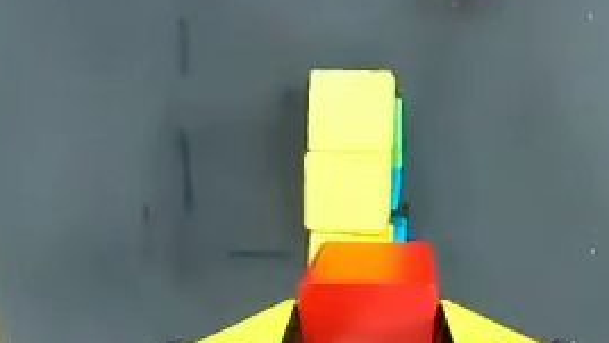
Checking: how far is the yellow cube located at (351, 103) from my camera right now? A rough figure will do.
18 centimeters

Is the yellow cube located at (351, 103) small enough across to fit a 2 centimeters opening?
Nope

